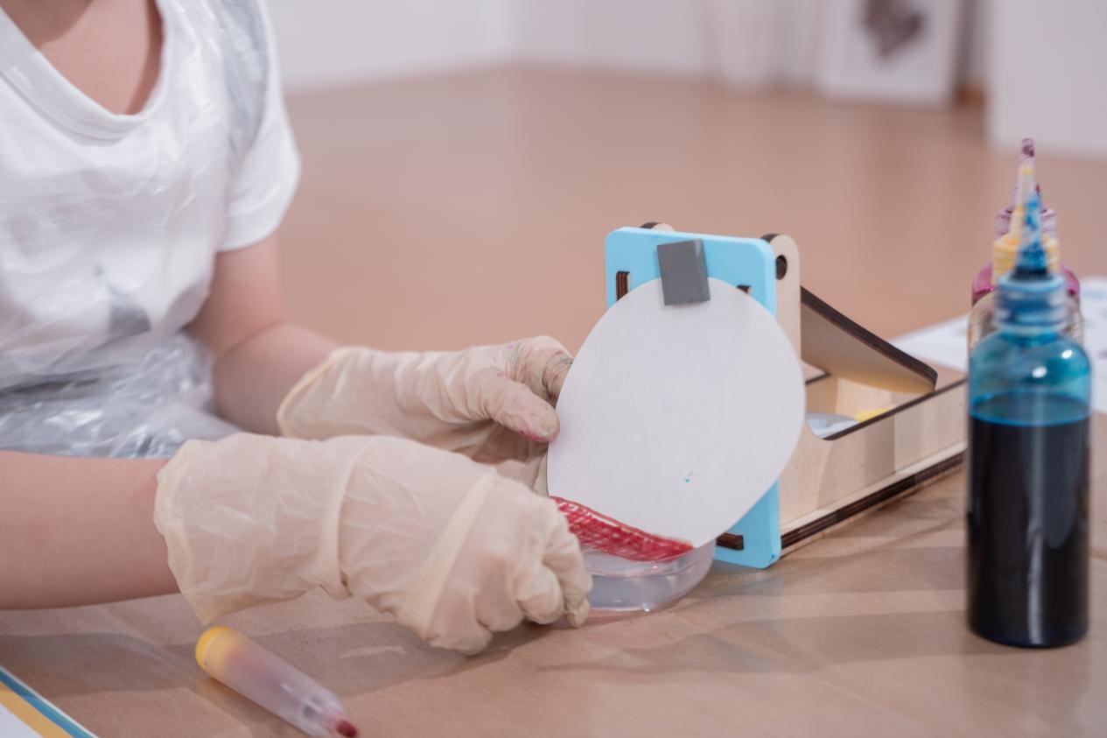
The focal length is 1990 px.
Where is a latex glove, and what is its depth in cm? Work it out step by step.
Location: (367, 533)
Endpoints: (157, 500), (585, 573)
Apparent size = sqrt((585 - 157)**2 + (573 - 500)**2) = 434 px
Real size ~ 16.5 cm
Distance = focal length * real size / apparent size = 1990 * 16.5 / 434 = 75.7 cm
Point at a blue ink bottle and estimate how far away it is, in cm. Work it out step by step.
Location: (1031, 462)
Endpoints: (1027, 645), (1031, 193)
Apparent size = sqrt((1031 - 1027)**2 + (645 - 193)**2) = 452 px
Real size ~ 16.1 cm
Distance = focal length * real size / apparent size = 1990 * 16.1 / 452 = 70.9 cm
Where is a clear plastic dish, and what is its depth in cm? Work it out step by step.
Location: (643, 579)
Endpoints: (588, 595), (710, 567)
Apparent size = sqrt((710 - 588)**2 + (595 - 567)**2) = 125 px
Real size ~ 5.0 cm
Distance = focal length * real size / apparent size = 1990 * 5.0 / 125 = 79.6 cm
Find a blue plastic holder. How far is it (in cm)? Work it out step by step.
Location: (740, 275)
Endpoints: (677, 232), (774, 561)
Apparent size = sqrt((774 - 677)**2 + (561 - 232)**2) = 343 px
Real size ~ 13.9 cm
Distance = focal length * real size / apparent size = 1990 * 13.9 / 343 = 80.6 cm
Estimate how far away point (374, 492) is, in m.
0.752
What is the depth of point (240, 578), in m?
0.769
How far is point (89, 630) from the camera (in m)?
0.833
